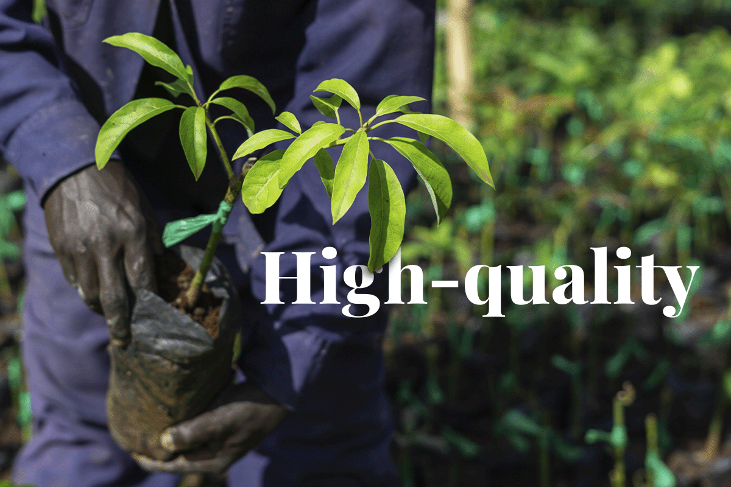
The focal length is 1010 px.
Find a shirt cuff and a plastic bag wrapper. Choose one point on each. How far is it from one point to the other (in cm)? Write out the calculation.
Shirt cuff: pixel (53, 145), depth ≈ 100.8 cm
Plastic bag wrapper: pixel (169, 363), depth ≈ 97.6 cm
Offset across the image ≈ 24.8 cm
Depth offset = 100.8 − 97.6 = 3.2 cm
Straight-line distance = √(offset across the image² + depth offset²) = √(24.8² + 3.2²) = 25.0 cm
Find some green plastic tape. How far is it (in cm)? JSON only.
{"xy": [195, 225], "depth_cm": 91.8}
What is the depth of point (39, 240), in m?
1.199
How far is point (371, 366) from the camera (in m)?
1.245
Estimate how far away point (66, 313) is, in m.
1.209
